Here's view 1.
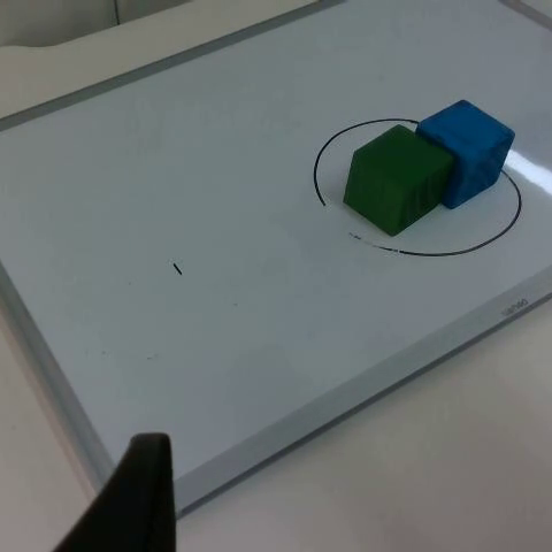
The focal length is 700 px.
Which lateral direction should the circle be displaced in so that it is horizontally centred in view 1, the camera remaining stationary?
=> Left.
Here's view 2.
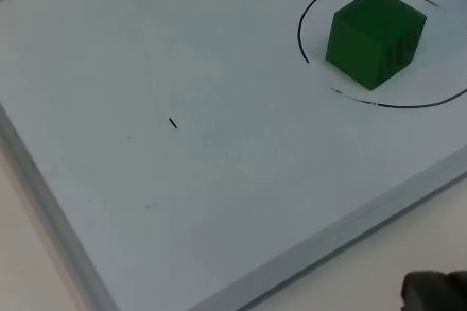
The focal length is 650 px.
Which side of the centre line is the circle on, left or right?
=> Right.
